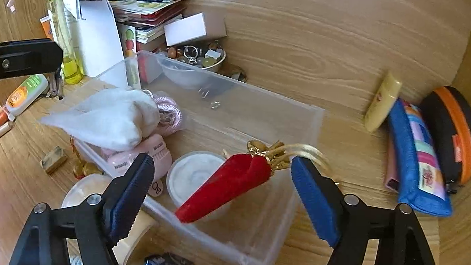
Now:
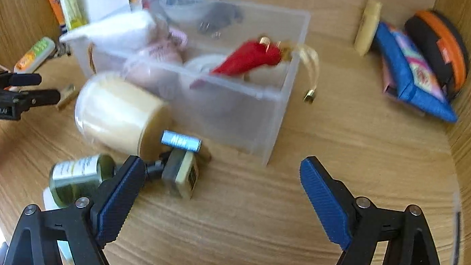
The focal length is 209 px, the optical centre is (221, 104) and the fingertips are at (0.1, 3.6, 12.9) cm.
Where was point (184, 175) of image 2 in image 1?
out of view
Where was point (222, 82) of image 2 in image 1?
[204, 236]
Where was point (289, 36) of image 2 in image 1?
[295, 129]
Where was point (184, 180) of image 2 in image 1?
out of view
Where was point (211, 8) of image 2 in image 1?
[212, 79]
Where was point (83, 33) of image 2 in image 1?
[61, 126]
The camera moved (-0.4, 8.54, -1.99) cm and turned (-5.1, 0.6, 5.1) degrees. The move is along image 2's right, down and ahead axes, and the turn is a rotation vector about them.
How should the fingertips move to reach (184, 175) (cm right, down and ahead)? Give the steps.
Match in image 1: out of view, so can't triangulate
Estimated depth ≈ 13.0 cm
Right of the camera ≈ -2.4 cm
Down from the camera ≈ 4.6 cm
Offset = (right, down, depth) - fingertips = (-2.4, 4.6, 13.0) - (0.1, 3.6, 12.9) = (-2.5, 1.0, 0.1) cm
Between the fingers? maybe
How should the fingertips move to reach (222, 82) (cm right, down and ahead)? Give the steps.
Match in image 1: (204, 236)
Lens distortion: too large to triangulate
Estimated depth ≈ 13.1 cm
Right of the camera = (x - centre x) × depth / focal length = (222 - 221) × 13.1 / 209 = 0.1 cm
Down from the camera = (y - centre y) × depth / focal length = (82 - 104) × 13.1 / 209 = -1.4 cm
Offset = (right, down, depth) - fingertips = (0.1, -1.4, 13.1) - (0.1, 3.6, 12.9) = (0.0, -5.0, 0.2) cm
Between the fingers? no
